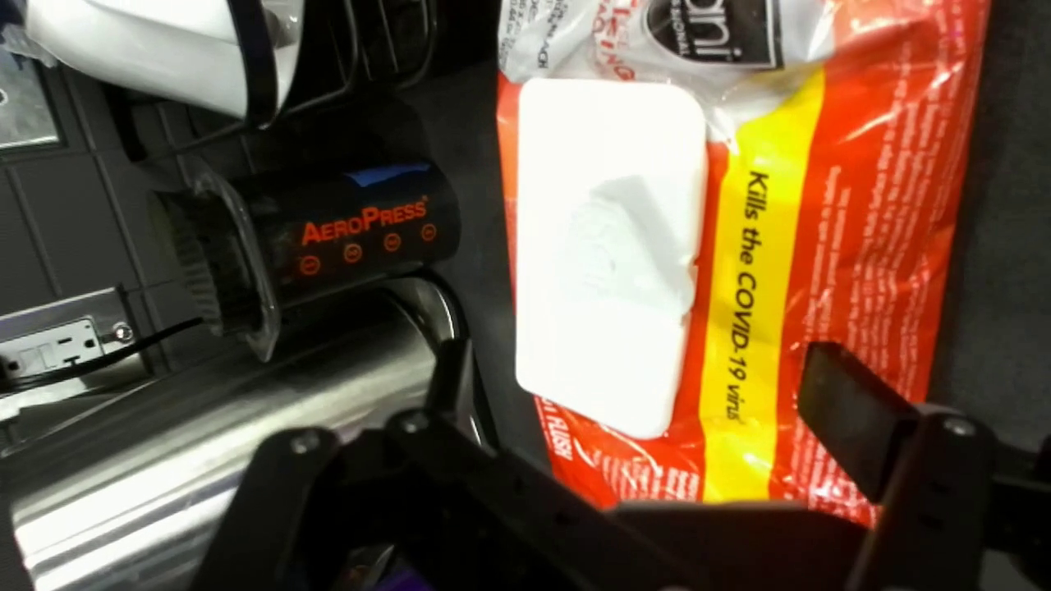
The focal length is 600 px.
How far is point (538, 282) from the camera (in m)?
0.209
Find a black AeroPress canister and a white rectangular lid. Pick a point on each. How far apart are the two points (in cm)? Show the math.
Black AeroPress canister: at (353, 222), depth ≈ 30.8 cm
White rectangular lid: at (608, 238), depth ≈ 17.6 cm
Offset in the image plane ≈ 11.4 cm
Depth offset = 30.8 - 17.6 = 13.2 cm
Distance = sqrt(offset in the image plane^2 + depth offset^2) = sqrt(11.4^2 + 13.2^2) = 17.4 cm
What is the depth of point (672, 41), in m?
0.147
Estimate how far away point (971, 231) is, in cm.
16.2
